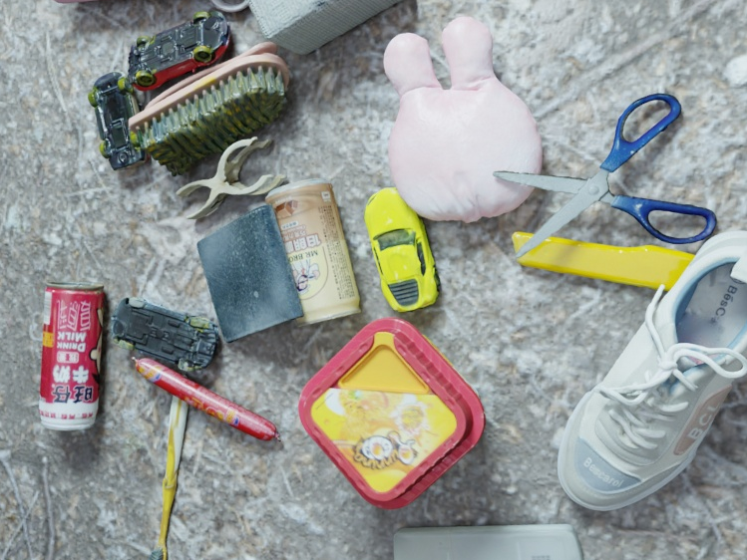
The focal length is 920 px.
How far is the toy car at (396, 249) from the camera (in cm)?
75.6
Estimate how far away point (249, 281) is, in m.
0.770
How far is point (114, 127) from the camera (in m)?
0.825
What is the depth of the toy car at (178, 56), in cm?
81.9
